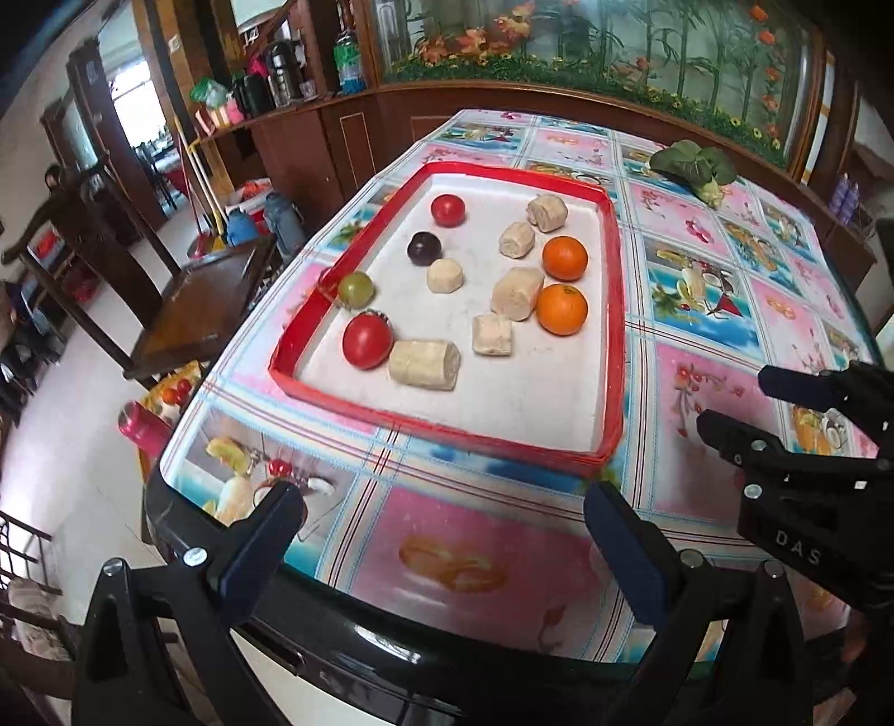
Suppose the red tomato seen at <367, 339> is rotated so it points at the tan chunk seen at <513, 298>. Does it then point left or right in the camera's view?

right

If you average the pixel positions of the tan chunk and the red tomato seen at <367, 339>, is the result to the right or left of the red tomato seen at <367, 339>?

right

